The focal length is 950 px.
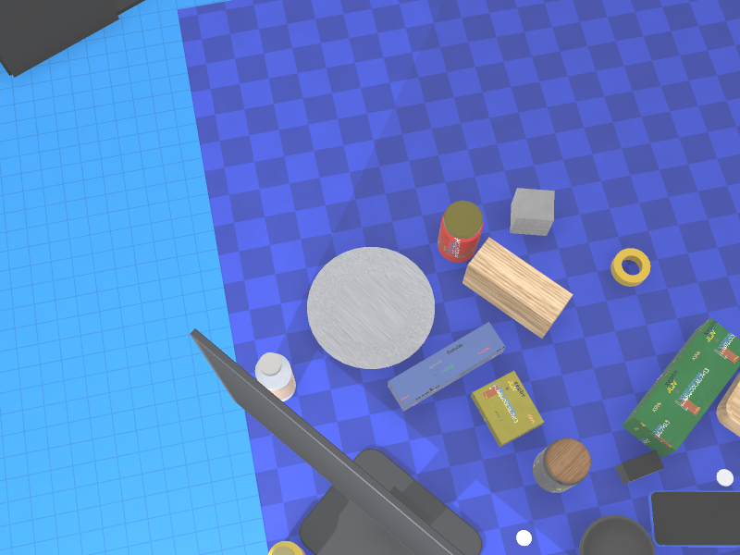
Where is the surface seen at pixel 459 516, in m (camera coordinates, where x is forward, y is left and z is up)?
(1.336, -0.126, -0.338)

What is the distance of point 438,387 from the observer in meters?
1.374

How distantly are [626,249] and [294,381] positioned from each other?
0.547 m

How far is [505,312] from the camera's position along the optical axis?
143.7cm

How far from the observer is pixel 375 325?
1.431 m

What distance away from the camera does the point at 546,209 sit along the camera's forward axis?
56.29 inches

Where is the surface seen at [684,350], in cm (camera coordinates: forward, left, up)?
(136.1, -45.3, -10.5)

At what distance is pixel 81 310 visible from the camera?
2369mm

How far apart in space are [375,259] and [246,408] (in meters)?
0.358

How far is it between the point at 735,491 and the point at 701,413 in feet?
0.433

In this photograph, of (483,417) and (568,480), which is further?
(483,417)

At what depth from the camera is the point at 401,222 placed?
1.490 metres

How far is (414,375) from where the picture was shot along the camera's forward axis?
4.506 feet

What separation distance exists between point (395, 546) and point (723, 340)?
55.2cm

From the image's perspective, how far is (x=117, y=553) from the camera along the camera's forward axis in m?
2.179

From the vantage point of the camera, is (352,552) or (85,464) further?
(85,464)

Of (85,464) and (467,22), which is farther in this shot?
(85,464)
